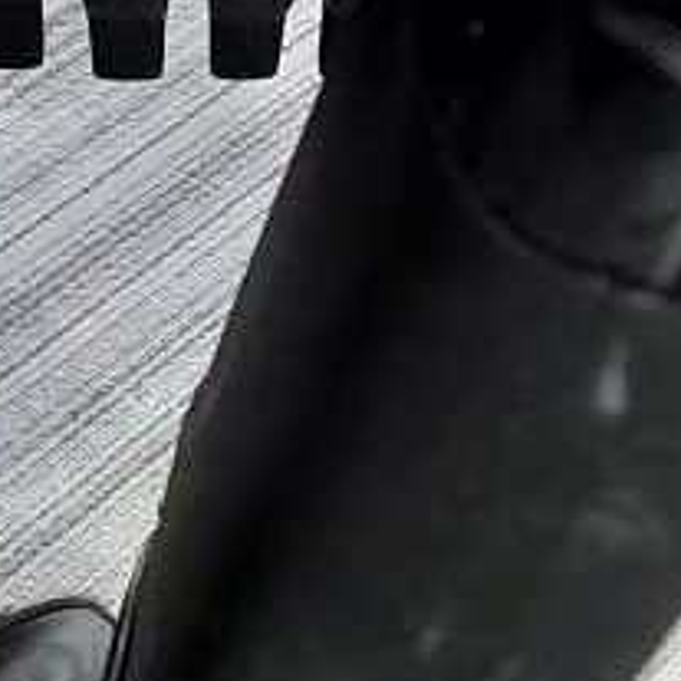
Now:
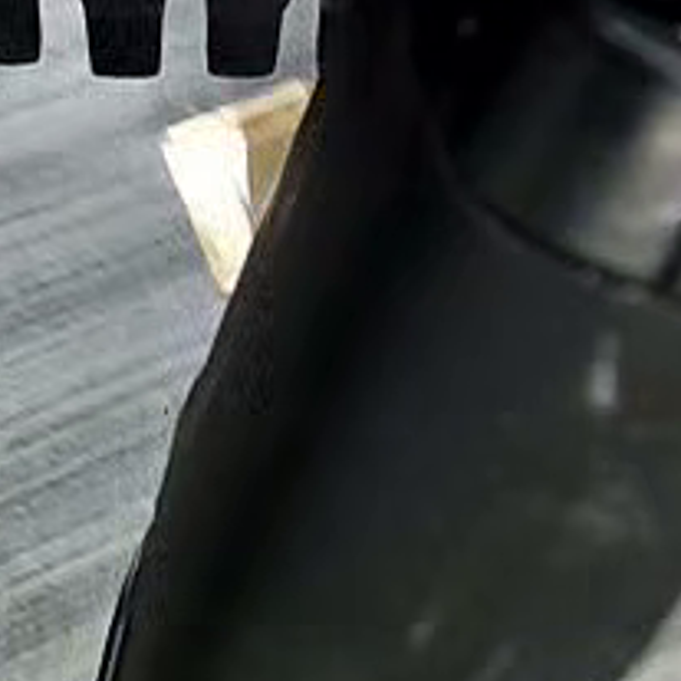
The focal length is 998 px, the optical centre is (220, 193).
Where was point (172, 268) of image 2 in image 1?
hidden
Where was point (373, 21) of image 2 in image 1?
on the gripper
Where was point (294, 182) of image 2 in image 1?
on the gripper
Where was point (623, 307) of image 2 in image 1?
on the gripper
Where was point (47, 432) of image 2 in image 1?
hidden
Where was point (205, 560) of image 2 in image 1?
on the gripper
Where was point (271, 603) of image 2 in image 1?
on the gripper
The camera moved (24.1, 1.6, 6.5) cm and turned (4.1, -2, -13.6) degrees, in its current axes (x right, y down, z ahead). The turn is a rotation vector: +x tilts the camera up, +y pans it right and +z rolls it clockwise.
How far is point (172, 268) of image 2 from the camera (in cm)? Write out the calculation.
In image 1: hidden, so can't triangulate
Depth by eye ≈ 62.3 cm
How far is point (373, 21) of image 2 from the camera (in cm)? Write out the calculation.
In image 1: it moves with the camera, so can't triangulate
Depth by eye ≈ 5.6 cm
